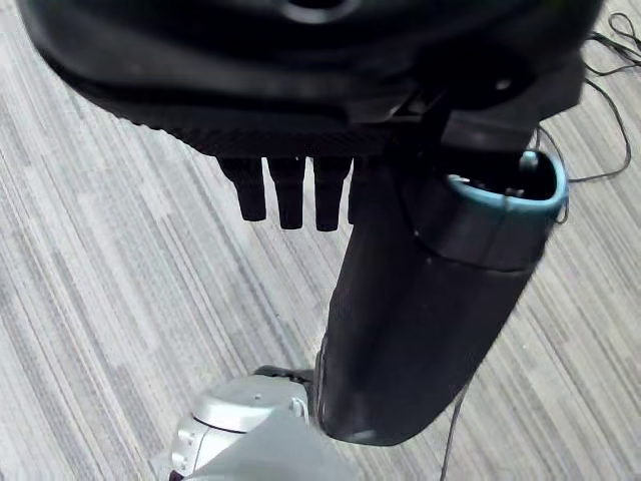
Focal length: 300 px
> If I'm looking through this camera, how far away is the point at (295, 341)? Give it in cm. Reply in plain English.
Around 62.5 centimetres.
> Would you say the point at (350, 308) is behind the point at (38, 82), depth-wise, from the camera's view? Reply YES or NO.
NO.
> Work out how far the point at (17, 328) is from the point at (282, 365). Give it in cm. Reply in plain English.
That's roughly 54.2 centimetres.
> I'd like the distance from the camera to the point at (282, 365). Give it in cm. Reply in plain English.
About 61.6 centimetres.
